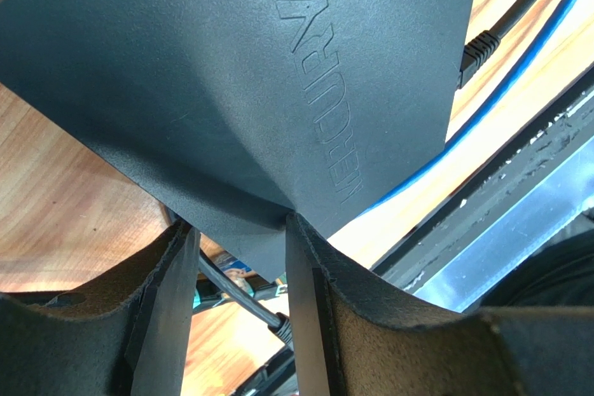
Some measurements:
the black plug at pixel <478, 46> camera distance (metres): 0.16
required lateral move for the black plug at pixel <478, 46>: right
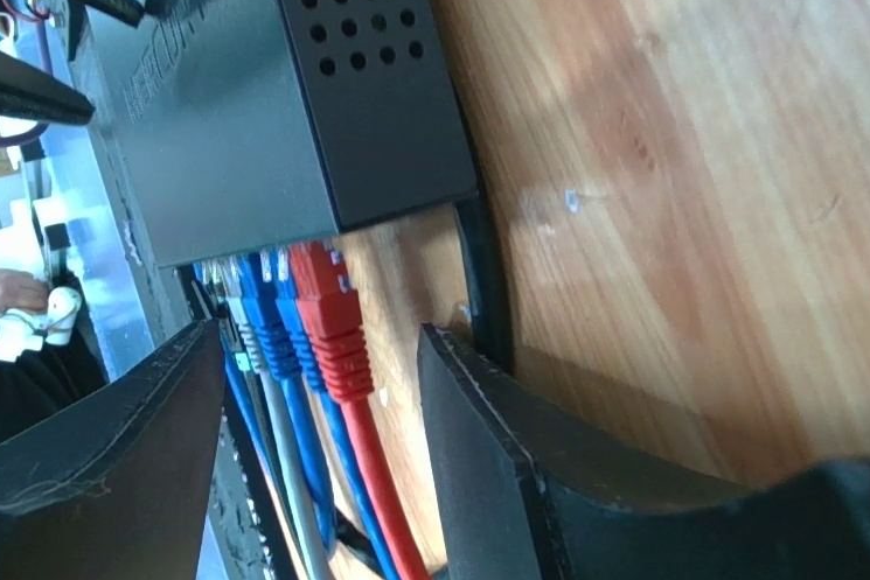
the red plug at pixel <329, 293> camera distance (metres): 0.15
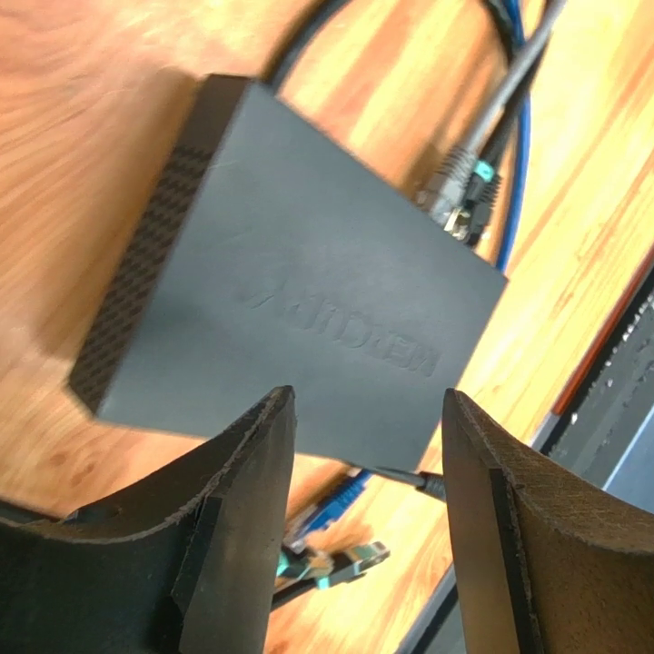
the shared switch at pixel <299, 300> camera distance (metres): 0.19
